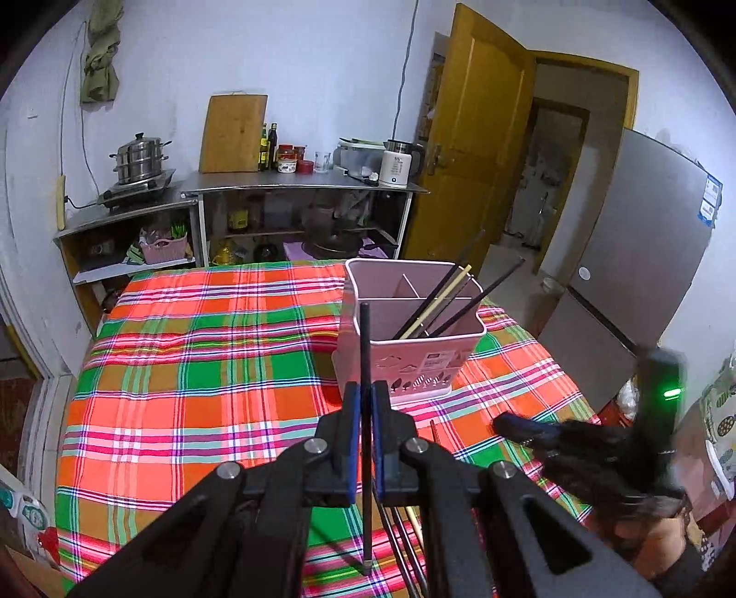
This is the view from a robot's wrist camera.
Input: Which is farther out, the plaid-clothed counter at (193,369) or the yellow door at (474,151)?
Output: The yellow door
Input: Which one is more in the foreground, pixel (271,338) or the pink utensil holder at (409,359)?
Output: The pink utensil holder at (409,359)
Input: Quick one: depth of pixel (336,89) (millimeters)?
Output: 1199 millimeters
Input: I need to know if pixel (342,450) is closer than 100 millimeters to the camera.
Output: Yep
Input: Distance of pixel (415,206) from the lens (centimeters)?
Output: 151.9 centimeters
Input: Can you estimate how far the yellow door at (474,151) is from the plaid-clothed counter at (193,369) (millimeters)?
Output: 1766 millimeters
